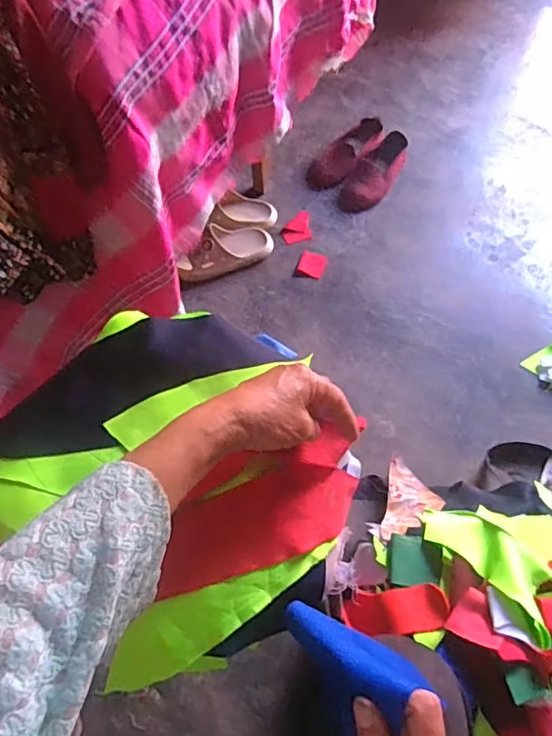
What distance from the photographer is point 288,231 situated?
1183mm

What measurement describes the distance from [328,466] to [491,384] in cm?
65.0

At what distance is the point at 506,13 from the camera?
5.332 ft

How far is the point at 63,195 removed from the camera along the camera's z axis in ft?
2.02

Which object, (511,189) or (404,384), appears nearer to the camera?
(404,384)

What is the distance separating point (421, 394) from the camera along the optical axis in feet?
3.33

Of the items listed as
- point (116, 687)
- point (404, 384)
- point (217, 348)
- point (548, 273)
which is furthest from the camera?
point (548, 273)

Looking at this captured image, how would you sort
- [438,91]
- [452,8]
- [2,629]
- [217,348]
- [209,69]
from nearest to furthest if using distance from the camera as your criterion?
1. [2,629]
2. [217,348]
3. [209,69]
4. [438,91]
5. [452,8]

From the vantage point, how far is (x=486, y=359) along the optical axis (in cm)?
104.4

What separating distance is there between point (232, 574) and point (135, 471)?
0.532ft

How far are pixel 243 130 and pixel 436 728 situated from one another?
0.75 m

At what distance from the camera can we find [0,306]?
681mm

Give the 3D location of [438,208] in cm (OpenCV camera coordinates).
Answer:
(37.0, -36.3, 124.5)

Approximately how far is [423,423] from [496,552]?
11.57 inches

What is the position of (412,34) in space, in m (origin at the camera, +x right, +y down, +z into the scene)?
(0.388, -0.947, 1.551)

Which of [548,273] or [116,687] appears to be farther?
[548,273]

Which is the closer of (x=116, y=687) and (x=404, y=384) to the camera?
(x=116, y=687)

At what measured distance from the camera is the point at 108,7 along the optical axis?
1.826 feet

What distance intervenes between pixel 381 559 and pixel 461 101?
4.013 feet

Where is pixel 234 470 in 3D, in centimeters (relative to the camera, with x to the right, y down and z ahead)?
(-3.5, 8.7, 46.4)

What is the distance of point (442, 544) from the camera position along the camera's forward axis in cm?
75.8

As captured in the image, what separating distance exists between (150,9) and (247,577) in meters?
0.58

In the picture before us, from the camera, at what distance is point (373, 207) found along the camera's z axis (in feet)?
4.07
